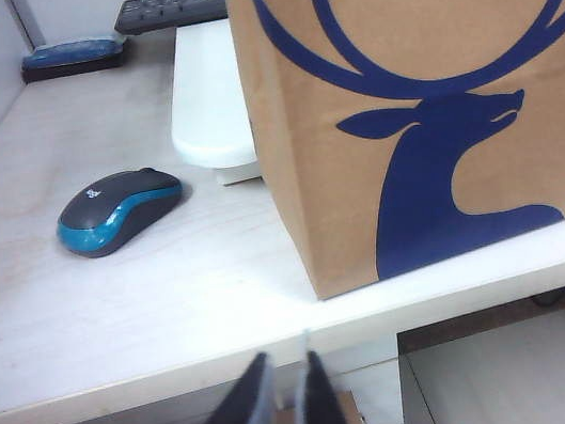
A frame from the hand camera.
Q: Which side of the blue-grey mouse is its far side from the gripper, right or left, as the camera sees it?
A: left
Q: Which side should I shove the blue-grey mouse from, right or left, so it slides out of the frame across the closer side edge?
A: right
